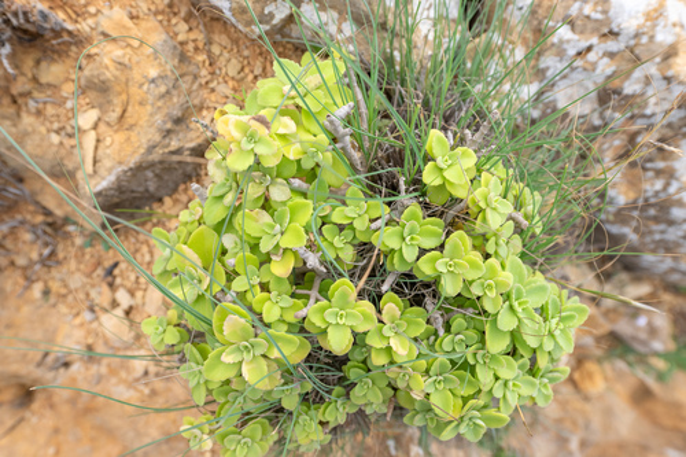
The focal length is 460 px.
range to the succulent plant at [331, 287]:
9.6 inches
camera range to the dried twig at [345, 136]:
10.2 inches
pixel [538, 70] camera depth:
15.4 inches
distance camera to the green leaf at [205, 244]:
10.6 inches
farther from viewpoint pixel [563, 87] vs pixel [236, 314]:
pixel [563, 87]
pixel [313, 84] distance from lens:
11.1 inches
